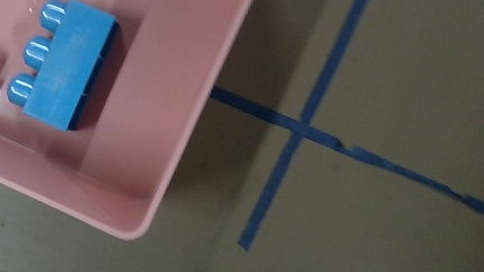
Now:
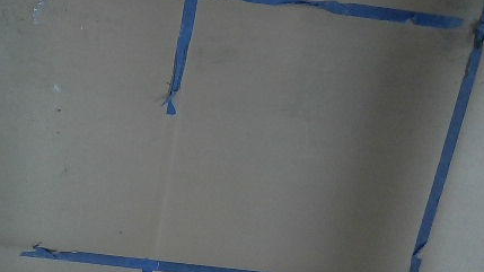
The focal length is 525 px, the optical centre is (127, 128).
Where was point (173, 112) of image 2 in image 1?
out of view
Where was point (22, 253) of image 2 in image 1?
out of view
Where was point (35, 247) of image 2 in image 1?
out of view
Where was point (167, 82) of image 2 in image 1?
out of view
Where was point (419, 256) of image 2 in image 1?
out of view
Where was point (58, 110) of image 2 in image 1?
out of view
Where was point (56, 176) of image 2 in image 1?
out of view
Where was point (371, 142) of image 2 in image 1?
out of view
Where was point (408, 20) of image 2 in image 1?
out of view
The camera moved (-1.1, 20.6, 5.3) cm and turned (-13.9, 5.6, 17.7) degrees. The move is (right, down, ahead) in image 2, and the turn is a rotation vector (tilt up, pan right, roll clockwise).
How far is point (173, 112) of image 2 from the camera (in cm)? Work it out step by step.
Match in image 1: out of view, so can't triangulate
Depth ≈ 43.5 cm
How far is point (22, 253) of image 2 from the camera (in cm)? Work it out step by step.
Match in image 1: out of view, so can't triangulate
Depth ≈ 46.5 cm
